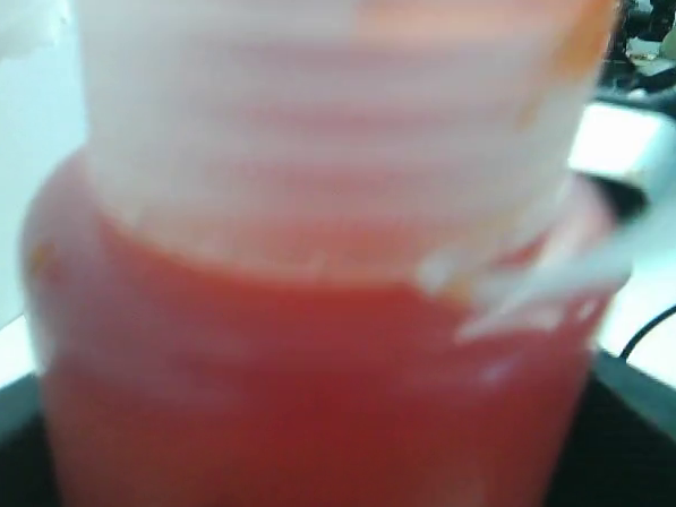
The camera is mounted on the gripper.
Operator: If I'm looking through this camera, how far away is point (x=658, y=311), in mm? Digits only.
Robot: 425
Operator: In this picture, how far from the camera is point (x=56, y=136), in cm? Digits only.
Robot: 34.8
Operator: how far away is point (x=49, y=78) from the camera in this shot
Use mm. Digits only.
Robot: 334
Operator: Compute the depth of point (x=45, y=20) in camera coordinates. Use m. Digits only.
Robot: 0.125
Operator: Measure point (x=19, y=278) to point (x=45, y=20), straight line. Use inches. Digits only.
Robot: 10.6
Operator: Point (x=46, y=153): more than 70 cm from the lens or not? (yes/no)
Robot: No
